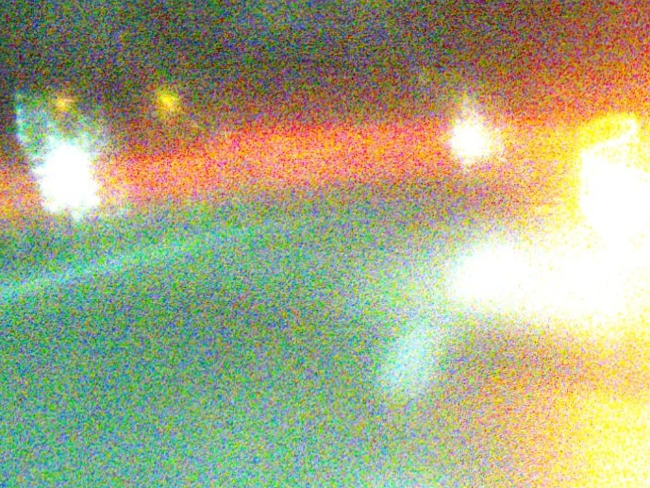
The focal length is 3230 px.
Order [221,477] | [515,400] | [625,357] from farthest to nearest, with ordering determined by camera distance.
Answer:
[515,400]
[625,357]
[221,477]

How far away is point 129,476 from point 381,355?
24.8ft

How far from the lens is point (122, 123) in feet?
119

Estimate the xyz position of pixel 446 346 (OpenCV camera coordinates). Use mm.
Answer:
(837, 704, 22356)

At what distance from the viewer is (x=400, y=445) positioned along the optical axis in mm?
15584

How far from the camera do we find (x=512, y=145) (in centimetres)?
6564

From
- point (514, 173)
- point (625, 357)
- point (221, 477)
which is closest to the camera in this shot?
point (221, 477)

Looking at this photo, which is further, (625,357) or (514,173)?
(514,173)

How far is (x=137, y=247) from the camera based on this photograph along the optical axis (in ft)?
108

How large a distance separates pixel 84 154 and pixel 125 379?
1642 cm

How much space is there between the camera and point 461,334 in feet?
76.6

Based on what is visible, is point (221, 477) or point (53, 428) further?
point (53, 428)

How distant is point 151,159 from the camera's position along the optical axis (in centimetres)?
3607

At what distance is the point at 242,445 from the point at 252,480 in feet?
6.21

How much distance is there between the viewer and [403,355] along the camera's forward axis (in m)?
21.2

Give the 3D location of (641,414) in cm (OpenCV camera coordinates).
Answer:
(166, 89, 1713)

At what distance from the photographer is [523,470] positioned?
46.5 ft

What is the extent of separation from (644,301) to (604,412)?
788mm

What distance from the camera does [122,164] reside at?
118 ft

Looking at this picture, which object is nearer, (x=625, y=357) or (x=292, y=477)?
(x=292, y=477)

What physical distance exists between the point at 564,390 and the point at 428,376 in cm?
81

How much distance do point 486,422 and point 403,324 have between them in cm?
844

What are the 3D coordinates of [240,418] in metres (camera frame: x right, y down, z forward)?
(-0.44, 0.89, 16.63)
